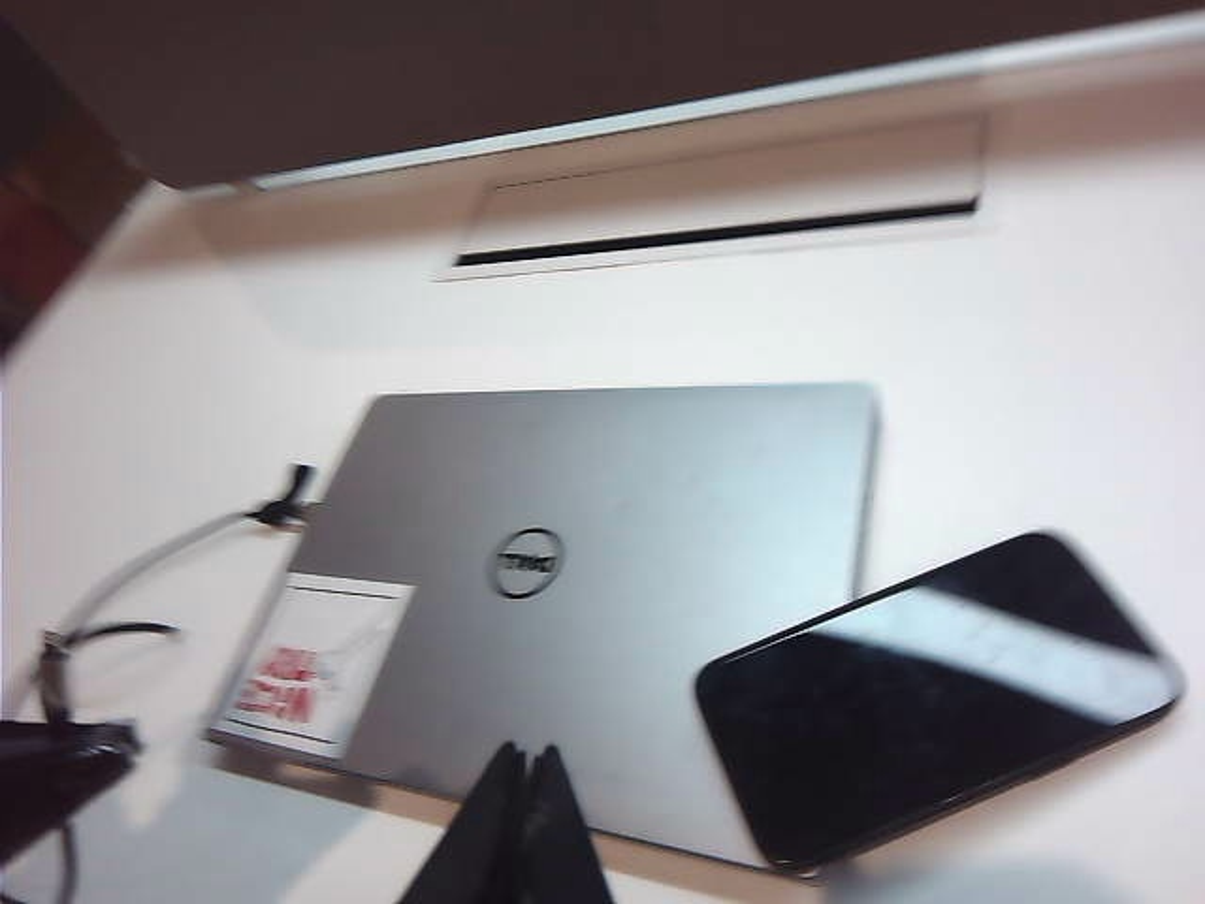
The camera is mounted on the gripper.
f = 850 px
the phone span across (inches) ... 3.3
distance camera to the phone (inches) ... 12.6
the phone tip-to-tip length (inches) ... 6.4
